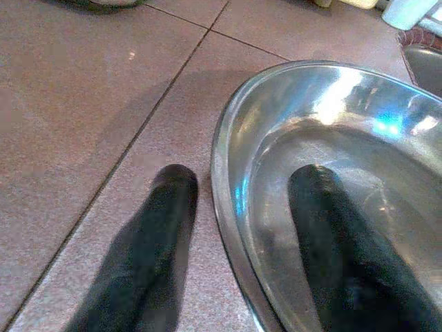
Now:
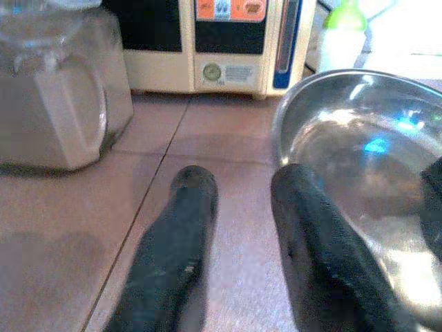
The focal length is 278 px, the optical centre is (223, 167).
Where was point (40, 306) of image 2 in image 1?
[57, 141]
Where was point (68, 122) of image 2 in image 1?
out of view
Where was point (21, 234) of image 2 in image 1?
[35, 61]
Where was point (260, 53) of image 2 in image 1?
out of view
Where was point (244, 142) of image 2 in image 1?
[299, 45]
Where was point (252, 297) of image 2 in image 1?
hidden
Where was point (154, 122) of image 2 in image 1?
out of view
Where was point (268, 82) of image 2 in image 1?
out of view
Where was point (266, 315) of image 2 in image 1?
hidden
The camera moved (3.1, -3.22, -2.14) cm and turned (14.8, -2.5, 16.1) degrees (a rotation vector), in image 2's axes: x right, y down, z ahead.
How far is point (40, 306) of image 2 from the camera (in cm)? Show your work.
In image 1: (57, 141)
Lens distortion: small
Without the rotation = (57, 141) rotated by (-14.8, 2.5, -16.1) degrees = (78, 258)
Shift in y = 258 - 306 = -48 px
Pixels from centre = 258 - 167 = 91 px
Depth = (focal length * move down - pixels from centre * move ahead) / shift = (278 * (-3.22) - 91 * (-2.14)) / (-48) = (-895.16 - (-194.74)) / (-48) = -700.42 / (-48) = 14.6 cm
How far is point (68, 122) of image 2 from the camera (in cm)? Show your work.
In image 1: out of view, so can't triangulate
Estimated depth ≈ 19.1 cm
